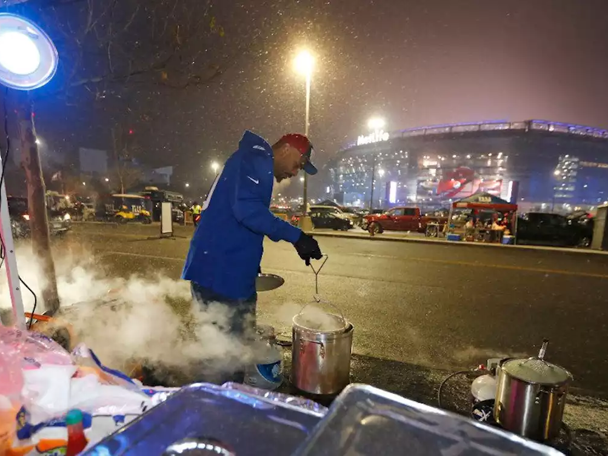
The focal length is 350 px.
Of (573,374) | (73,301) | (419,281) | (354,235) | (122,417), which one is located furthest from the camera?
(354,235)

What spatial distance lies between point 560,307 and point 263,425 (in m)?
7.35

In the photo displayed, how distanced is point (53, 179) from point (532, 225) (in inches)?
1885

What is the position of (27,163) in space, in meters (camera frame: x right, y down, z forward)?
(-3.60, -0.84, 4.23)

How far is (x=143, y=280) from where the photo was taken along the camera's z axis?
7.14 m

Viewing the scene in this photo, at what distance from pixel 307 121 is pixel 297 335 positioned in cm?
1785

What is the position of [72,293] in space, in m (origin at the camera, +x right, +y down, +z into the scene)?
(-4.08, 1.15, 5.80)

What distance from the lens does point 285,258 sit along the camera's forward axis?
10.9 meters

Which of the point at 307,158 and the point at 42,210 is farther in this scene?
the point at 42,210

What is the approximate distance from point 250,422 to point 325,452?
310 mm

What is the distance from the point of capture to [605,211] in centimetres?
1723

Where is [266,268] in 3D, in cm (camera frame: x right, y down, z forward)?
(-101, 107, 908)

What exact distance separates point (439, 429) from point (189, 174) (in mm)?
75333

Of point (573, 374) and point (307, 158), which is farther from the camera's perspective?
point (573, 374)

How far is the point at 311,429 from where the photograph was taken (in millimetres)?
1073

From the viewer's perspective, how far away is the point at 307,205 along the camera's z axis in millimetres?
21307

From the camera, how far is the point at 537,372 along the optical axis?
102 inches

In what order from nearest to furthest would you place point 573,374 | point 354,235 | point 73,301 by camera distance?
1. point 573,374
2. point 73,301
3. point 354,235

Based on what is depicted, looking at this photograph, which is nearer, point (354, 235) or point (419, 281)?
point (419, 281)

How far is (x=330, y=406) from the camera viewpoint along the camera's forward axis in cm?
106

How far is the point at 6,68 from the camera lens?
191 centimetres

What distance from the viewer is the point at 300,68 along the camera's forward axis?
1805 cm

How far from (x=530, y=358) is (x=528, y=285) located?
649 centimetres
